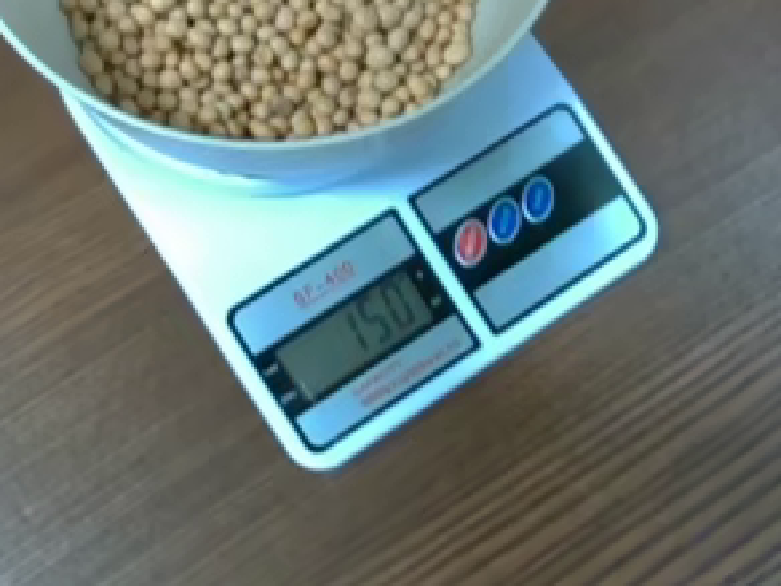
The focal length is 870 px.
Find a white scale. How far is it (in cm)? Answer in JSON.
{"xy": [370, 284], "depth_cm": 29.0}
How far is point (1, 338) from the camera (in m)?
0.302
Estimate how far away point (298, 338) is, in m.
0.286
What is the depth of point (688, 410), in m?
0.310
